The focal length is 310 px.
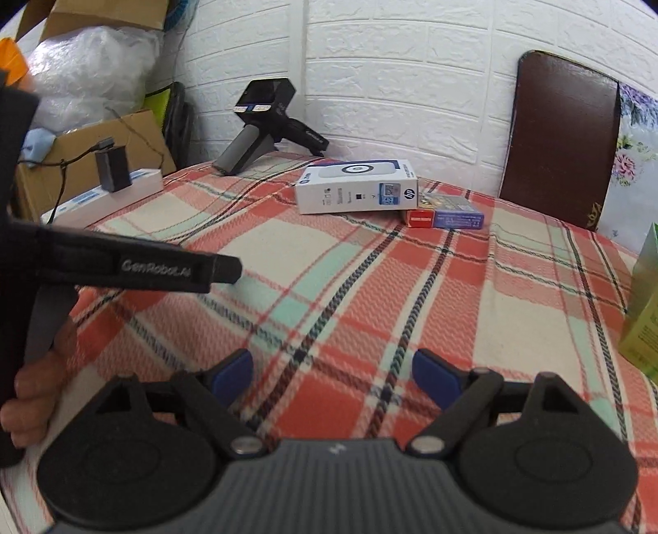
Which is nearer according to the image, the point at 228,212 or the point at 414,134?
the point at 228,212

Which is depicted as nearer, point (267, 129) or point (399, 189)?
point (399, 189)

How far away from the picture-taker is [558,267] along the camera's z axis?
239 millimetres

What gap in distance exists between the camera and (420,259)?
242mm

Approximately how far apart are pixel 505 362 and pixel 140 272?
18.8 centimetres

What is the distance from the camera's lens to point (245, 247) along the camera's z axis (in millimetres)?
242

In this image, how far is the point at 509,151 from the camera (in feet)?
1.23

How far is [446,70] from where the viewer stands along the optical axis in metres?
0.37

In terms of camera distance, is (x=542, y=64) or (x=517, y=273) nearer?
(x=517, y=273)

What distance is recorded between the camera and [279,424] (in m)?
0.12

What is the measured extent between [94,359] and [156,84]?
0.88 m

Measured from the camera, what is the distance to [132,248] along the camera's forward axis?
0.320ft

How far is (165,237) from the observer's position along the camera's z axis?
0.28 m

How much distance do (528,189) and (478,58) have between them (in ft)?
0.71

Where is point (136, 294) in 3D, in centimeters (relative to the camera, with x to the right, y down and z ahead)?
(-14.4, 0.8, 18.6)

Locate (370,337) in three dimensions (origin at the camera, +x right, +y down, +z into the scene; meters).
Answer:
(0.019, 0.031, 0.172)

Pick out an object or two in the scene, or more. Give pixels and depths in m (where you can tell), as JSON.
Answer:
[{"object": "green carton", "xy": [644, 304]}, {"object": "white power strip", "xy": [122, 196], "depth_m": 0.315}, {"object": "white box", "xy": [358, 187], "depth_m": 0.273}]

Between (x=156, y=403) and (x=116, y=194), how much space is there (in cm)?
35.8
